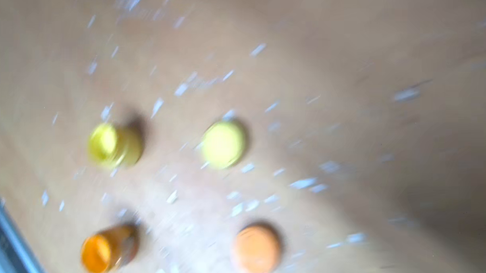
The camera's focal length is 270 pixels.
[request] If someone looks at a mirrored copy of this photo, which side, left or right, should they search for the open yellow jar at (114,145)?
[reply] right
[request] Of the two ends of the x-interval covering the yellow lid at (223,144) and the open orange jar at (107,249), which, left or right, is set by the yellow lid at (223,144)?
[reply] right
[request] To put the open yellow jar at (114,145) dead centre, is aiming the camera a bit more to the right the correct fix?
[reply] no
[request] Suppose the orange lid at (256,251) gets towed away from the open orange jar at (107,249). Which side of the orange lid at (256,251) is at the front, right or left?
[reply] right
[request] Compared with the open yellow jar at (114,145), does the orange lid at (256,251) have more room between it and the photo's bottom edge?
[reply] no
